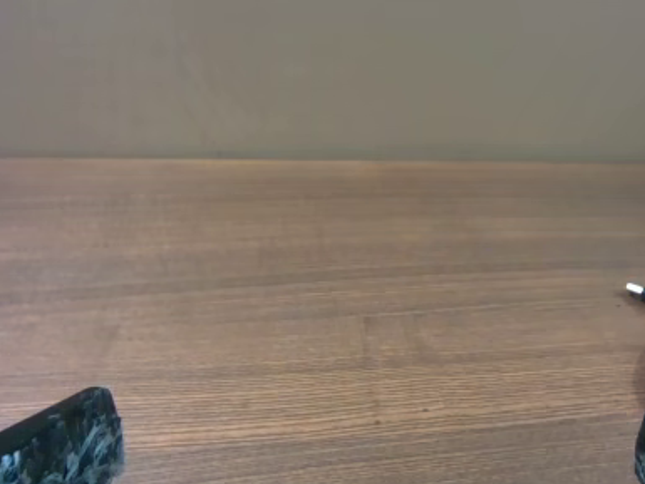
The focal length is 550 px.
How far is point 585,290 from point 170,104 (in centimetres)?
44.9

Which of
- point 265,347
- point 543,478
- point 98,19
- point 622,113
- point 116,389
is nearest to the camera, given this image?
point 543,478

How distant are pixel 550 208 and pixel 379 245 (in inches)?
7.88

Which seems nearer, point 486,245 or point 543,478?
point 543,478

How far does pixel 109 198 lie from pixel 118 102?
12.1 cm

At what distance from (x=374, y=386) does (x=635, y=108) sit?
1.712 feet

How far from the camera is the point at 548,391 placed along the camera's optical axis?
327 millimetres

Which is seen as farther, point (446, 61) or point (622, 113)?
point (622, 113)

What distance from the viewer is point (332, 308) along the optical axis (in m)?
0.395

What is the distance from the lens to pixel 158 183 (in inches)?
21.86

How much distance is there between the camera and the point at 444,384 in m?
0.333

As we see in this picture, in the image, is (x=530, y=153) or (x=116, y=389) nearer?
(x=116, y=389)

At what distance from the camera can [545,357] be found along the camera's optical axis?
35.2 centimetres

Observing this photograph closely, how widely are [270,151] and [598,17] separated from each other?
39.6 cm

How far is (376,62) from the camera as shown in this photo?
0.577m

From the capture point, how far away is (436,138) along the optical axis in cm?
62.9

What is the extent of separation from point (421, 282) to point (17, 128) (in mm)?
453

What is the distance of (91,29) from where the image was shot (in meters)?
0.546

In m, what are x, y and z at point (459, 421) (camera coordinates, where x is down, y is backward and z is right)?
(0.104, -0.309, 0.080)

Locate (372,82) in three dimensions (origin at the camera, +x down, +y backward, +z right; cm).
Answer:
(-17.4, -59.0, 5.6)

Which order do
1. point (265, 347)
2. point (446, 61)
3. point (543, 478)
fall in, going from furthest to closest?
point (446, 61) > point (265, 347) > point (543, 478)

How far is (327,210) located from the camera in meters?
0.521

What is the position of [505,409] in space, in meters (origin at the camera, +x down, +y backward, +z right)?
(0.100, -0.316, 0.109)
